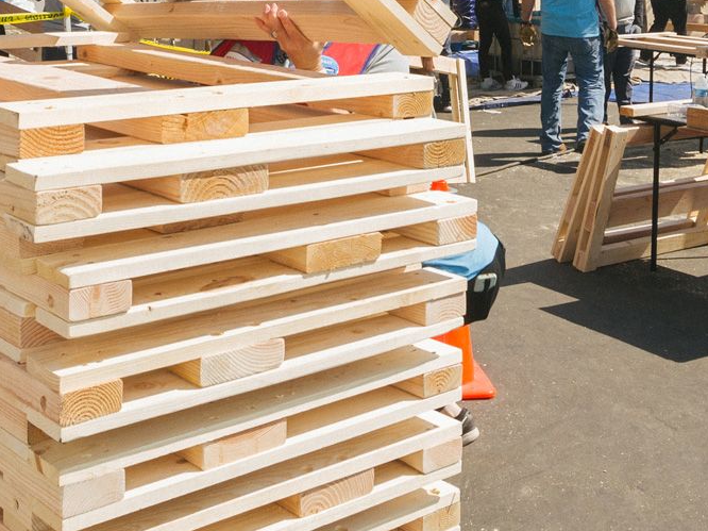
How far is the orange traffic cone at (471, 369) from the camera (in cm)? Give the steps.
Edges: (452, 330), (481, 401)
True span ≈ 36.7 cm
Span in the image = √((481 - 452)² + (401 - 330)²) = 77 px
Focal length ≈ 1070 px
Distance = focal length × true span / span in the image = 1070 × 36.7 / 77 = 510.0 cm
